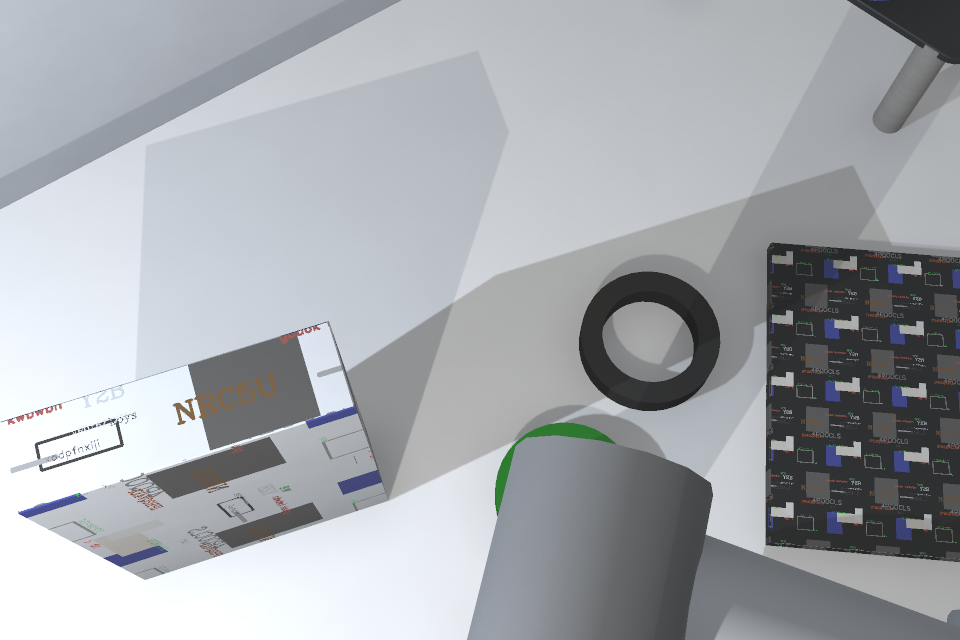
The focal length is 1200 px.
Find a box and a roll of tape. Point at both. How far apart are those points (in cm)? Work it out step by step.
Box: pixel (199, 456), depth ≈ 66.6 cm
Roll of tape: pixel (668, 297), depth ≈ 96.3 cm
Difference across the image ≈ 32.1 cm
Depth difference = 96.3 - 66.6 = 29.7 cm
Straight-line distance = √(difference across the image² + depth difference²) = √(32.1² + 29.7²) = 43.7 cm
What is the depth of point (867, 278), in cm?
97.5
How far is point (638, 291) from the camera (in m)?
0.96
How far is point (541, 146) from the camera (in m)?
1.03
